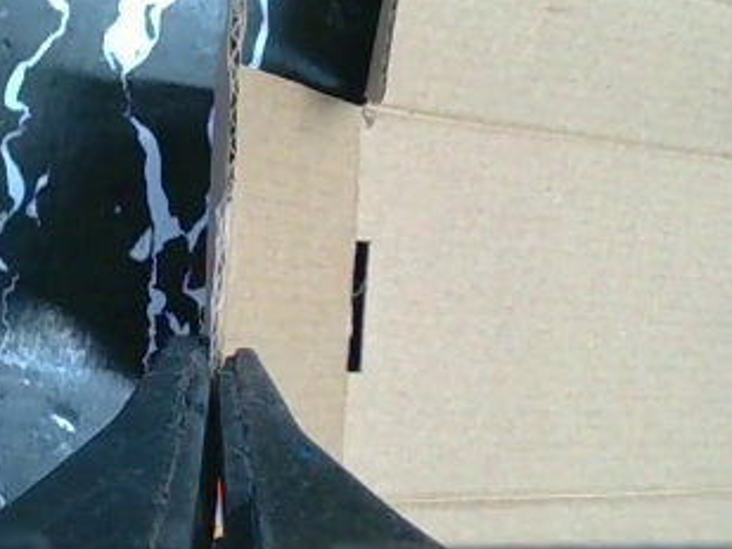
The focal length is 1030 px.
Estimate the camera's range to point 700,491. 29.4cm.
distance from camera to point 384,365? 24.7cm.
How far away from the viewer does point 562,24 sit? 25.5cm.
